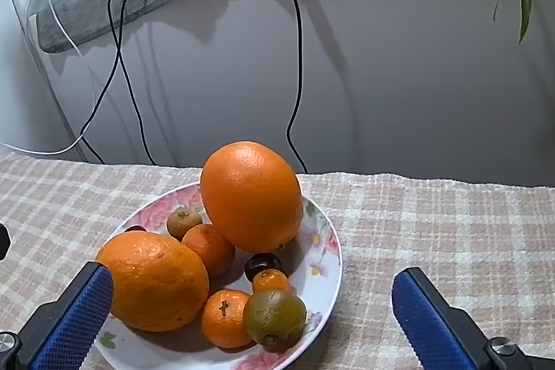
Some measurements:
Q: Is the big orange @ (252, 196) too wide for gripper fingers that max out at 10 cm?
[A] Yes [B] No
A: [B]
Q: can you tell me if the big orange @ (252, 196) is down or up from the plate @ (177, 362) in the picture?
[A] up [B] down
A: [A]
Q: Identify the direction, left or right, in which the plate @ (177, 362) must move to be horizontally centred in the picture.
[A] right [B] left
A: [A]
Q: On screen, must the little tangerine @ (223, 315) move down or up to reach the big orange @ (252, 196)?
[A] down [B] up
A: [B]
